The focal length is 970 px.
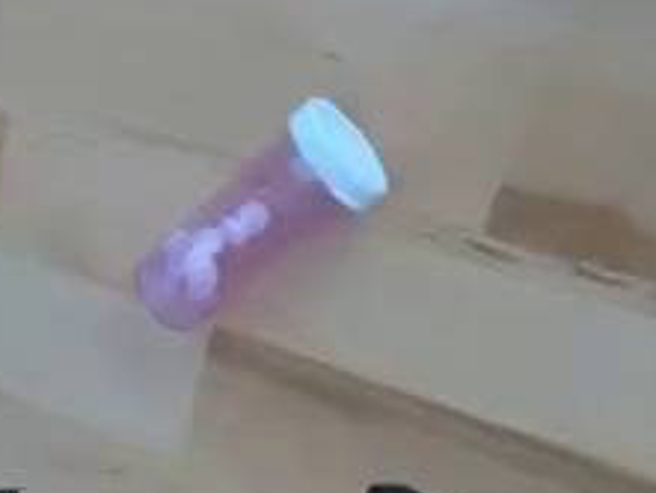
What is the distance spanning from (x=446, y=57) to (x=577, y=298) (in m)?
0.062

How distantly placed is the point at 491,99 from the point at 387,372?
7.0 cm

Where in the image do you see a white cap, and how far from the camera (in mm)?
[339,152], 222 mm

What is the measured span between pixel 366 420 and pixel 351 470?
0.015 metres

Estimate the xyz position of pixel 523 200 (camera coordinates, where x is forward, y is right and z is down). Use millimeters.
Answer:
(235, 42, -10)

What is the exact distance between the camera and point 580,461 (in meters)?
0.246

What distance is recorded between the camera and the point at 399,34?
0.231 meters

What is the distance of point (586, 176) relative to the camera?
231mm

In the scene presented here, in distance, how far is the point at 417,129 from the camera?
0.772 ft

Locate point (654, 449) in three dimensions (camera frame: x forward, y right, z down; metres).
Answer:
(0.242, 0.075, 0.049)

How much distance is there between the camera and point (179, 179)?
0.249 m

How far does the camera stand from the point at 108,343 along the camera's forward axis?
26.4cm

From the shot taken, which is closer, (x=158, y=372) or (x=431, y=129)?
(x=431, y=129)

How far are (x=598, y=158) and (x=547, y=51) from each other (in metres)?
0.026

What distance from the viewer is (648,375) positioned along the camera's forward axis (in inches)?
9.38

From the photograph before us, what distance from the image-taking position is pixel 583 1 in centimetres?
22.4

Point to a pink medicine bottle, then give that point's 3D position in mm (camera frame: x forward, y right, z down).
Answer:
[253, 212], at (246, -19, -8)
